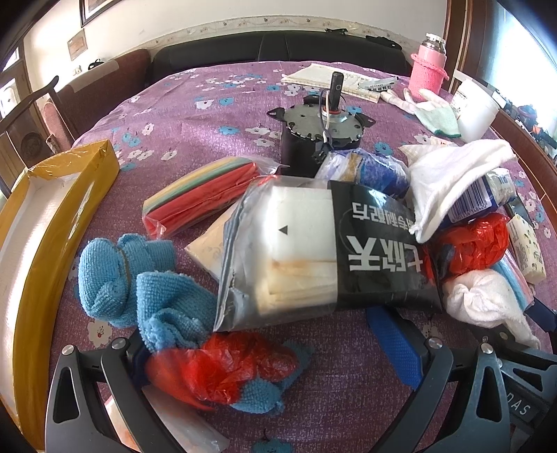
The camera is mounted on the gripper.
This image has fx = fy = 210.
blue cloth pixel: (146, 285)
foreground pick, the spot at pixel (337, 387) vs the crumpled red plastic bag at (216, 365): the crumpled red plastic bag at (216, 365)
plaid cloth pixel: not visible
